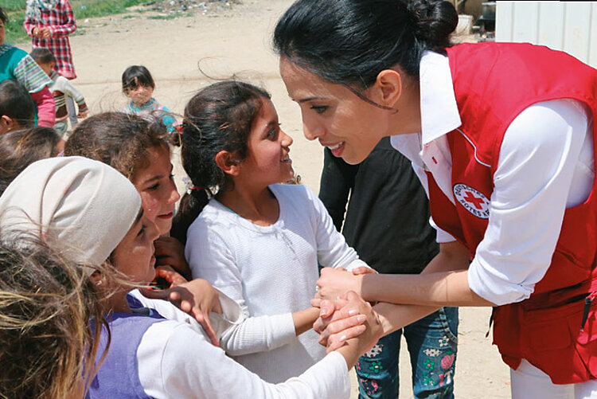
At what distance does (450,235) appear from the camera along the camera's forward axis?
2.23 m

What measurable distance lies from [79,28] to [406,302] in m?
18.4

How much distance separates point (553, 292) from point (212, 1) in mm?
21321

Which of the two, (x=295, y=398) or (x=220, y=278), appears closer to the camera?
(x=295, y=398)

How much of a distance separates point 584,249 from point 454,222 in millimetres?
412

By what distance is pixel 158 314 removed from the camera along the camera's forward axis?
6.06 feet

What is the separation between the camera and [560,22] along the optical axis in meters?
5.95

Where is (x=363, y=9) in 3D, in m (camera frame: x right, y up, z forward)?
(0.17, 0.50, 1.81)

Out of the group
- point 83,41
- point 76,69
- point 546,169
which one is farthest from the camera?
point 83,41

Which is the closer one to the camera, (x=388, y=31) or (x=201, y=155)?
(x=388, y=31)

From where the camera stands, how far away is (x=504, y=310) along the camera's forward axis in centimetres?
206

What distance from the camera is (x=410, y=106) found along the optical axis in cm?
192

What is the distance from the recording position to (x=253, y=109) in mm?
2455

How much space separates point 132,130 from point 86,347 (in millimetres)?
948

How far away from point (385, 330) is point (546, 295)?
53 centimetres

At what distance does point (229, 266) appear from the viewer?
7.53ft

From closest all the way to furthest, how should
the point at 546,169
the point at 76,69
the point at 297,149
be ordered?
the point at 546,169, the point at 297,149, the point at 76,69

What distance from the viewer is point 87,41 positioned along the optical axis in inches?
659

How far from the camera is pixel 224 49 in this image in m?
14.7

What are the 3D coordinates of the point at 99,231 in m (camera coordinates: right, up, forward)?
(-0.47, -0.08, 1.65)

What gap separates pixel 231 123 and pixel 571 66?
3.77 feet

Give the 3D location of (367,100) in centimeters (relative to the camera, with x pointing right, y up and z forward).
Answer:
(18, 26, 186)

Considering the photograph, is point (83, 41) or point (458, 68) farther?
point (83, 41)
